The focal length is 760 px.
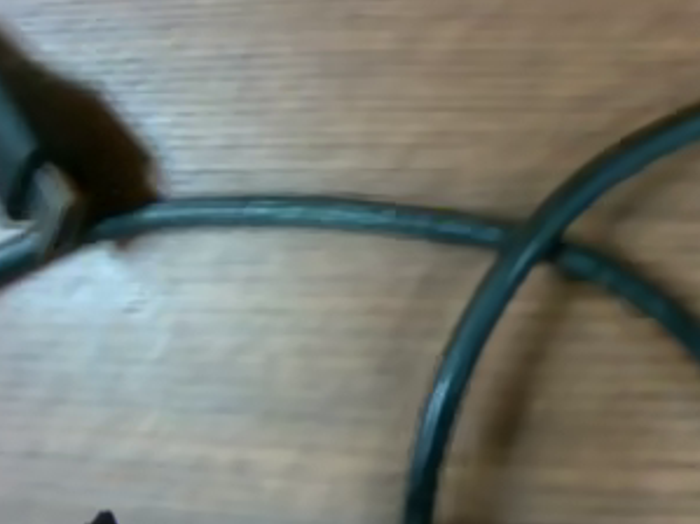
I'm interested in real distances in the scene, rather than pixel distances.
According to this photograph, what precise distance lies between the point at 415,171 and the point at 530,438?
0.167 ft

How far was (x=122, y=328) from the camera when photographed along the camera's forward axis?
15.1 centimetres

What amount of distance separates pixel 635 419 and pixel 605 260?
0.028 m

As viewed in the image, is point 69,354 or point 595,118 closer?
point 595,118

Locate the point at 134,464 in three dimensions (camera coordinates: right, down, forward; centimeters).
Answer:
(-4.0, 3.9, 15.0)

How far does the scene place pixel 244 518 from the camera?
14.3cm

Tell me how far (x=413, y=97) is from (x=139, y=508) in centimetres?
9.3

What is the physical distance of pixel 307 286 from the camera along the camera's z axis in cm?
14.0

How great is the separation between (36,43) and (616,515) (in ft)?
0.458

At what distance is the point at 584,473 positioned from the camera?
0.125m

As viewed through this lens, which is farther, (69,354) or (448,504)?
(69,354)

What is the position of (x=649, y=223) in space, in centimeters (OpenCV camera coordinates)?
(5.0, -0.7, 12.2)

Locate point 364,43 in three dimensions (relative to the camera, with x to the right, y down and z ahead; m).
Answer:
(0.003, -0.039, 0.138)

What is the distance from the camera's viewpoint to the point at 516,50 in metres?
0.129

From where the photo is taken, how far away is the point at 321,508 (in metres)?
0.139

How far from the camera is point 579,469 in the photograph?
125mm

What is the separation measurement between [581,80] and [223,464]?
95 millimetres

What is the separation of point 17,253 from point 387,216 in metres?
0.073

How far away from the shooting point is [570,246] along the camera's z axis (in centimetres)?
12.2

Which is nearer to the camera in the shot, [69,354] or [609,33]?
[609,33]

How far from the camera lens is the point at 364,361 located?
0.137 metres
